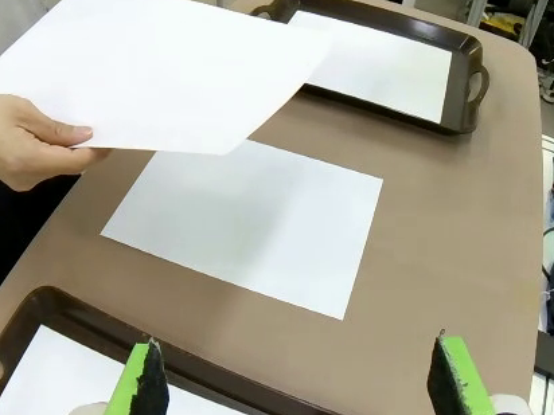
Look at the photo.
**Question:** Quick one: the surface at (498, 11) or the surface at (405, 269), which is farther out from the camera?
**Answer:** surface at (498, 11)

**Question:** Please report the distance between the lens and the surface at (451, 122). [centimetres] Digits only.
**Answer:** 69.5

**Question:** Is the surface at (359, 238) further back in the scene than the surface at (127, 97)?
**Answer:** yep

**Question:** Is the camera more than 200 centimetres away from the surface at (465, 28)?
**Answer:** nope

